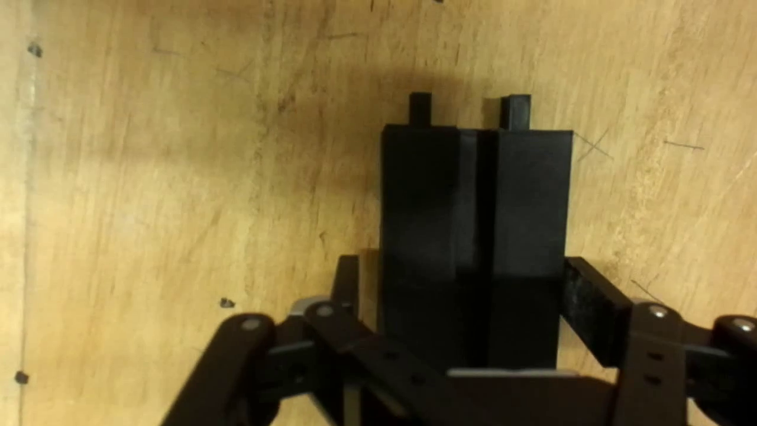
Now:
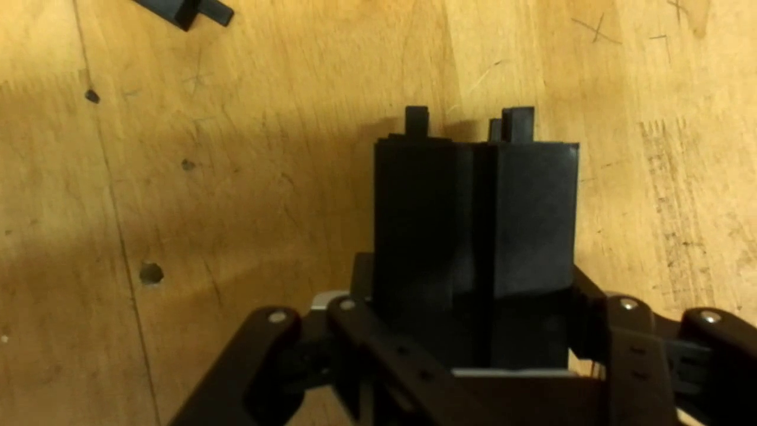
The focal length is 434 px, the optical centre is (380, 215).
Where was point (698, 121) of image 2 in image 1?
out of view
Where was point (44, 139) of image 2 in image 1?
out of view
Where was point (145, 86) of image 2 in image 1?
out of view
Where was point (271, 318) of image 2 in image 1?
on the gripper
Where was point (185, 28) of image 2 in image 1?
out of view
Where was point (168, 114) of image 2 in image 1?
out of view
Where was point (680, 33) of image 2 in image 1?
out of view
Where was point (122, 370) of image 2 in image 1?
out of view
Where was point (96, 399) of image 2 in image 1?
out of view
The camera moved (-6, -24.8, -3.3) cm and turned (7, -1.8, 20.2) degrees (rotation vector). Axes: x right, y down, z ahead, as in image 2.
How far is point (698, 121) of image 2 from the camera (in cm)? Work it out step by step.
Same point in image 1: out of view, so can't triangulate
Depth ≈ 19.8 cm
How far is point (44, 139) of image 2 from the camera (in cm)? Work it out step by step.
Same point in image 1: out of view, so can't triangulate
Depth ≈ 18.1 cm
